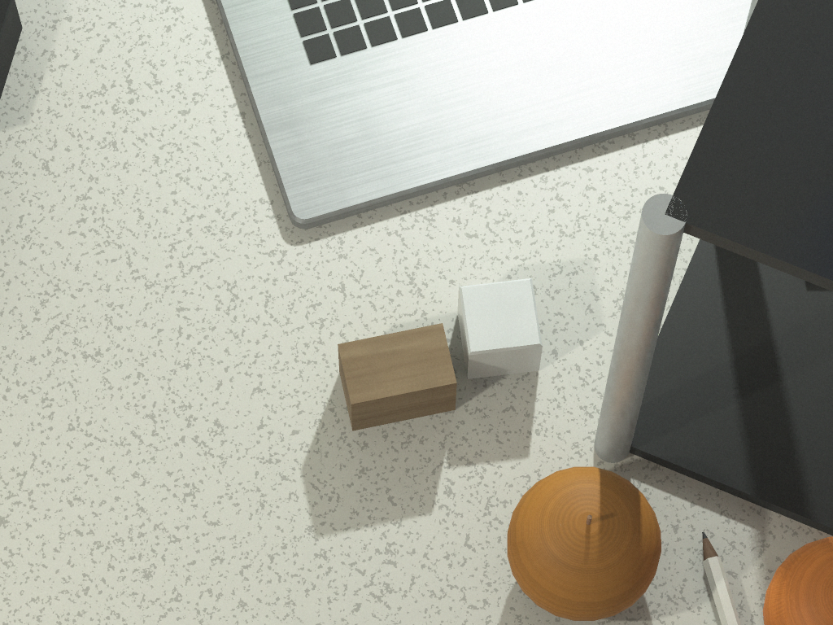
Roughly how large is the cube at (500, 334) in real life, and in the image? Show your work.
Physical span ≈ 5.4 cm
Edges: (494, 282), (505, 373)
Span in pixels = √((505 - 494)² + (373 - 282)²) = 92 px
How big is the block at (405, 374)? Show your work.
Physical span ≈ 6.2 cm
Edges: (342, 388), (452, 365)
Span in pixels = √((452 - 342)² + (388 - 365)²) = 112 px
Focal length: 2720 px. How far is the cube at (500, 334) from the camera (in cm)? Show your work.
Distance = focal length · physical span / span in pixels = 2720 · 5.4 / 92 = 159.7 cm
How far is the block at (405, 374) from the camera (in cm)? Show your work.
Distance = focal length · physical span / span in pixels = 2720 · 6.2 / 112 = 150.6 cm
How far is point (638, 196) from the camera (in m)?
1.594
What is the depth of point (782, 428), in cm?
153.0
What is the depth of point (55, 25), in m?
1.633
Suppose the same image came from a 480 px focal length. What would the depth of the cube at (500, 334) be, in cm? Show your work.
Distance = focal length · physical span / span in pixels = 480 · 5.4 / 92 = 28.2 cm
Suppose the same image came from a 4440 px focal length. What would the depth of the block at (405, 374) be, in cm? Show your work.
Distance = focal length · physical span / span in pixels = 4440 · 6.2 / 112 = 245.8 cm
